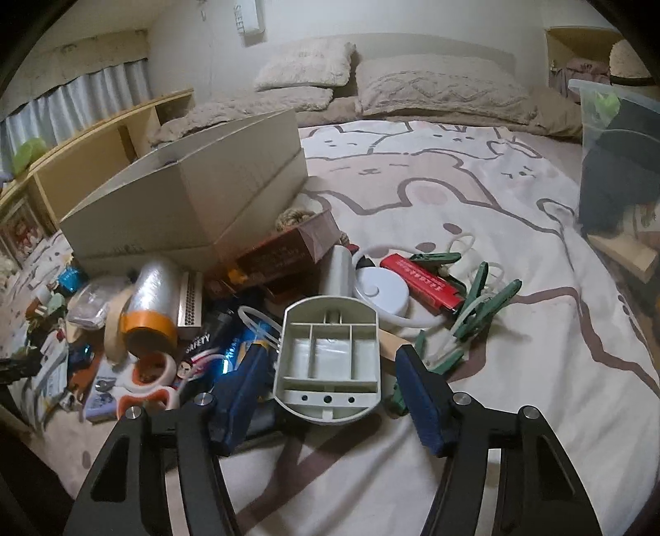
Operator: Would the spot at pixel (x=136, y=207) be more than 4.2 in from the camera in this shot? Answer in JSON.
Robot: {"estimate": true}
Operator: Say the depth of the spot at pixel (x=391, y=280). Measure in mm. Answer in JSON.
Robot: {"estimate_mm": 175}
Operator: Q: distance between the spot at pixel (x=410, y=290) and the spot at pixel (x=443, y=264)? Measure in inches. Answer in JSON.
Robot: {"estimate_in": 1.2}
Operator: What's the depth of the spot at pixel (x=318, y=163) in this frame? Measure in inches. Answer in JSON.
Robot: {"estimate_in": 17.1}
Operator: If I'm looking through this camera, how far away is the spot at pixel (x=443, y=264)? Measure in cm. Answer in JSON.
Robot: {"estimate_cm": 16.6}
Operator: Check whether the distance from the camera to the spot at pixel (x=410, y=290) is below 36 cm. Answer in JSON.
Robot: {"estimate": true}
